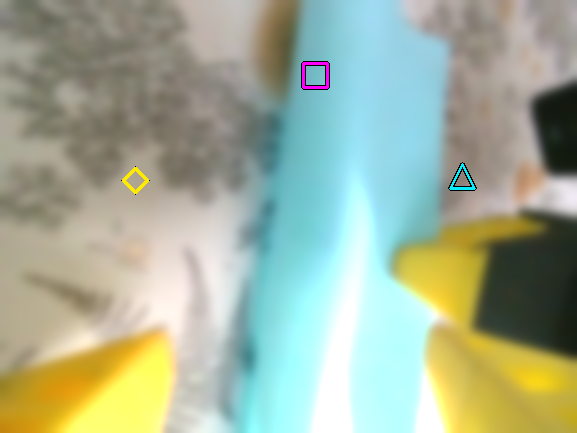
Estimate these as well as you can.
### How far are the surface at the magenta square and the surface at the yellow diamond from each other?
72 millimeters

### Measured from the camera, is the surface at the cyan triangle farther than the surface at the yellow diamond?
Yep

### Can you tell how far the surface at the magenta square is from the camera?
127 millimeters

